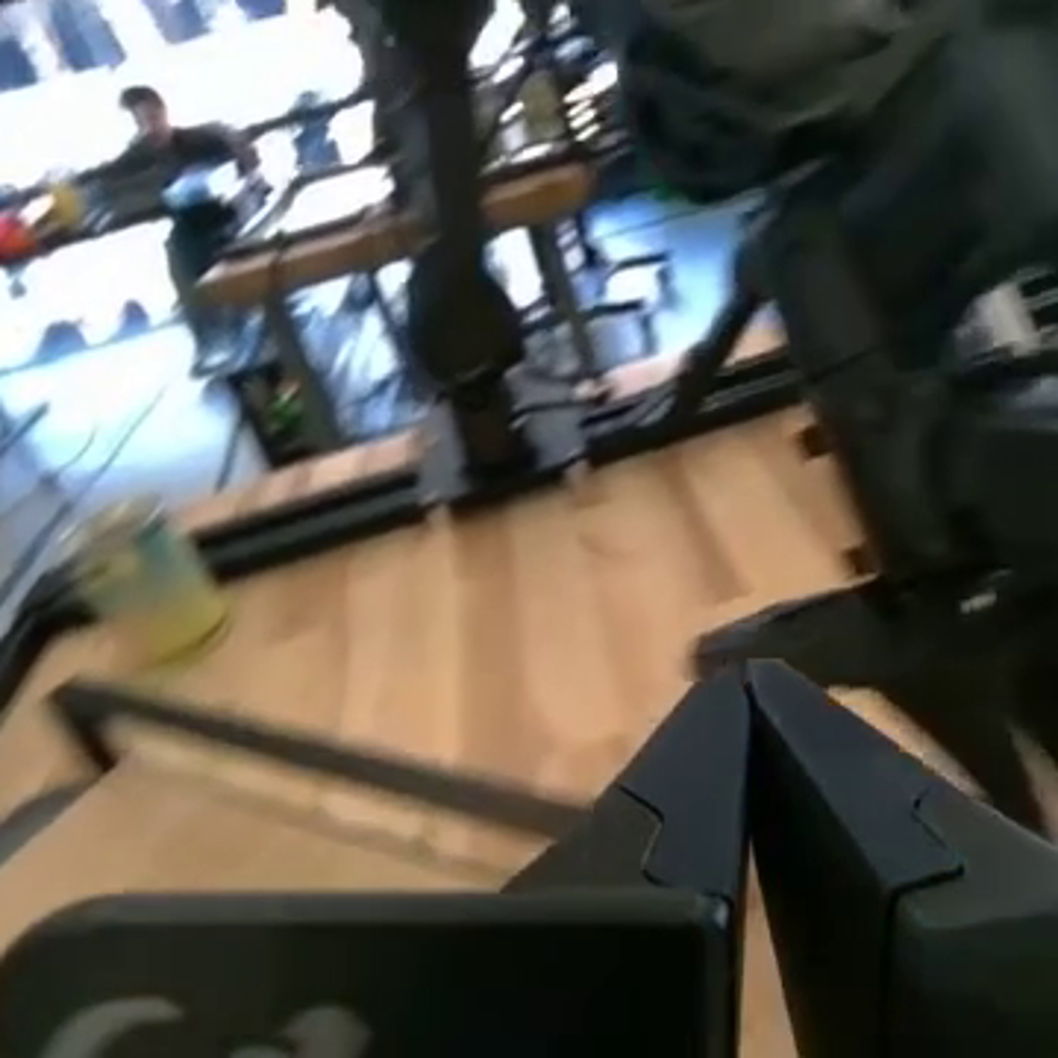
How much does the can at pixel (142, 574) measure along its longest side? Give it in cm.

It comes to about 10.6 centimeters.

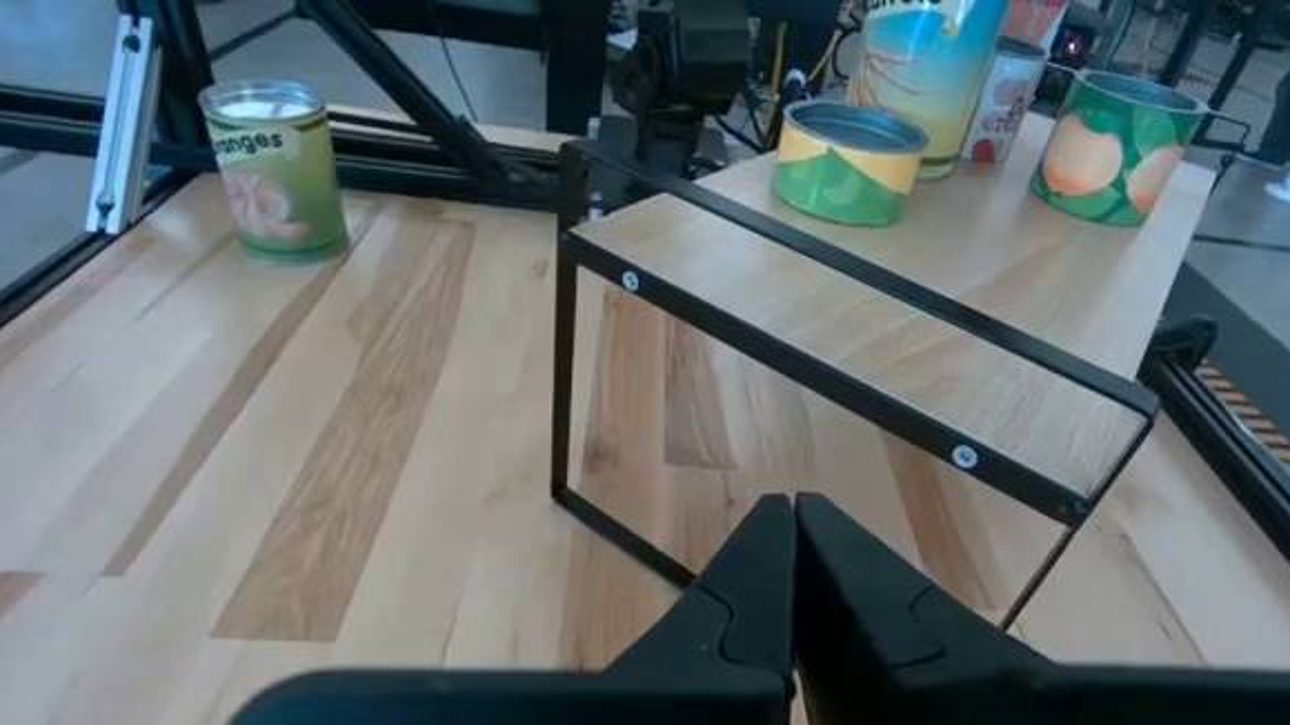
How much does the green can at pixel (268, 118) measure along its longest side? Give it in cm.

It comes to about 11.3 centimeters.

